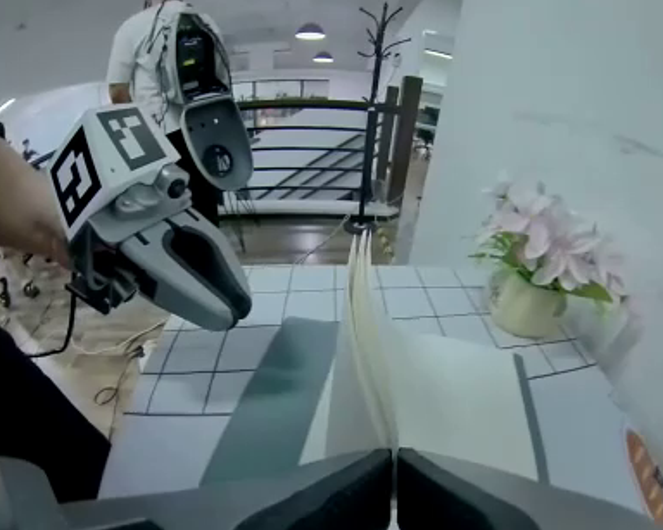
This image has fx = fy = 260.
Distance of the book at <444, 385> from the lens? around 23.4 cm
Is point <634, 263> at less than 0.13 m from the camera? no
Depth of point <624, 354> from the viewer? around 19.7 cm
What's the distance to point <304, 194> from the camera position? around 285.2 cm
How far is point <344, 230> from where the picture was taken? around 245.1 cm
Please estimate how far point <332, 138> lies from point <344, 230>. around 86.1 cm
